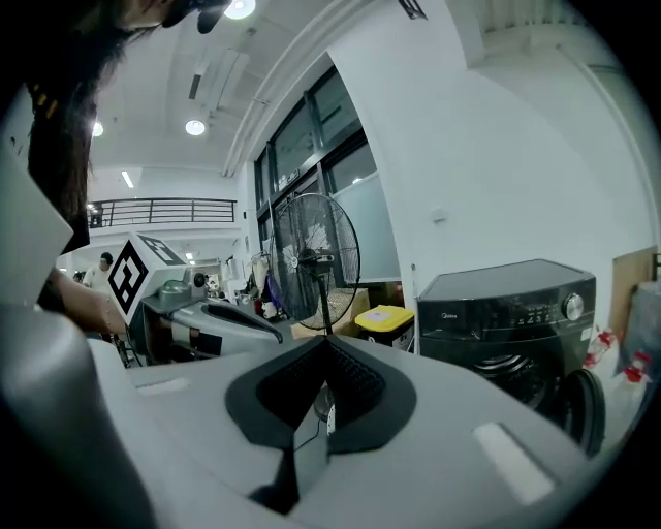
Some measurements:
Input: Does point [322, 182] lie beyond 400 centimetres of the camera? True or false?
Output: false
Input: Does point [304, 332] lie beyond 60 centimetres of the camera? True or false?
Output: true
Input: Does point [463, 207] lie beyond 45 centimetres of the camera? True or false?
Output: true
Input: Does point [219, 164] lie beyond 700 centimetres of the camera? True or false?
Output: false
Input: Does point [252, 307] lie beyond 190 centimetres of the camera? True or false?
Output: true
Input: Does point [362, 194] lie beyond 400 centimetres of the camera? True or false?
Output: false
